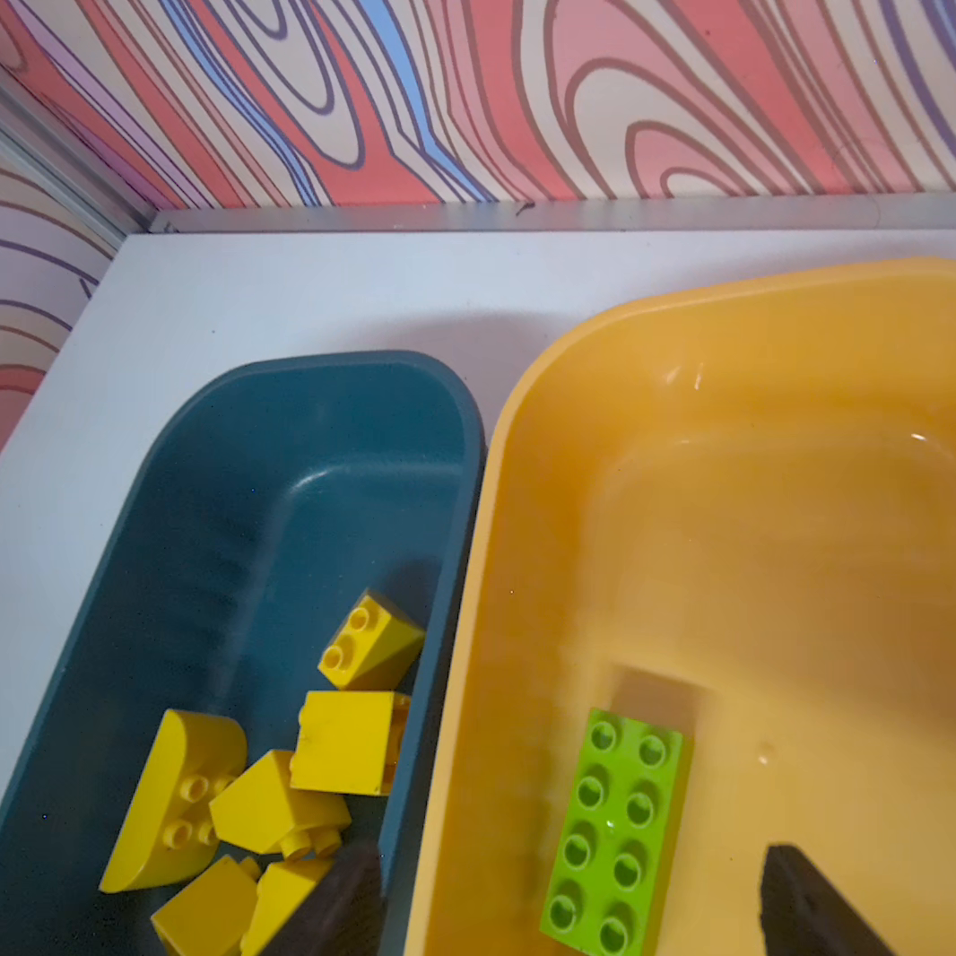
If the yellow-orange rounded plastic tub near [825, 547] were nudged toward the picture's centre line, which way would it travel, right or left?

left

Which way should the camera turn, left or right, for the green brick near [622, 809] to still be visible after whatever is at the centre of the current view has left the frame?

right

